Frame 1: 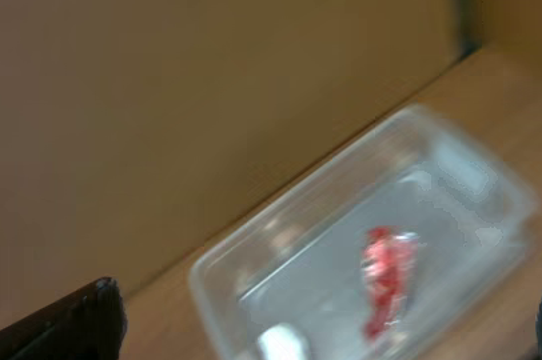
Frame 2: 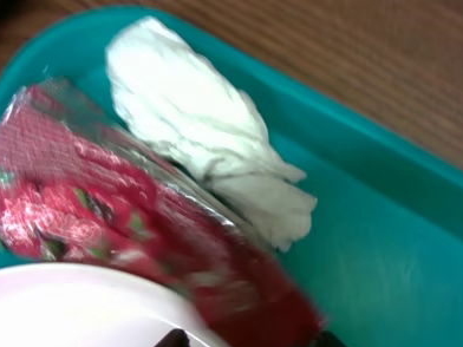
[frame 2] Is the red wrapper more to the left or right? left
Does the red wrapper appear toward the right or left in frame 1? right
